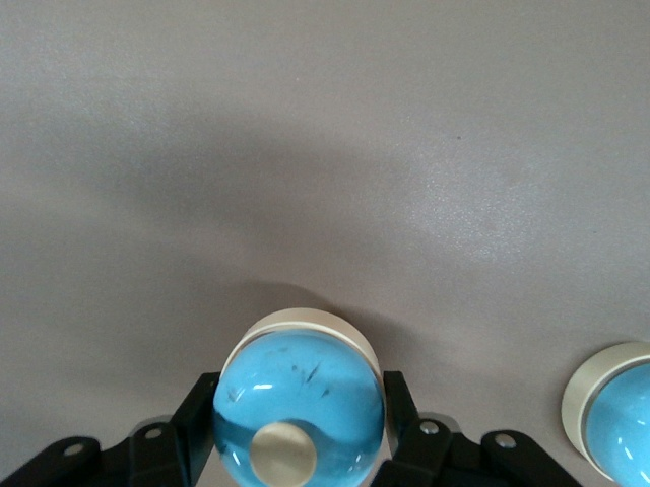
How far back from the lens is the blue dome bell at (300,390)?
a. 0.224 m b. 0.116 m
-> b
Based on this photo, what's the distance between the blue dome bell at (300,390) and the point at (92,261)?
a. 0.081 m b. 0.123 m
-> b
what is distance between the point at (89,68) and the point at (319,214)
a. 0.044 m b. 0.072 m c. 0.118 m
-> c
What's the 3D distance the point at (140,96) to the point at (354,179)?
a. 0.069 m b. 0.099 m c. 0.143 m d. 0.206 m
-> b
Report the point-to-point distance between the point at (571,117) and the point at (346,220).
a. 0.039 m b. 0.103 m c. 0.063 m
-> b
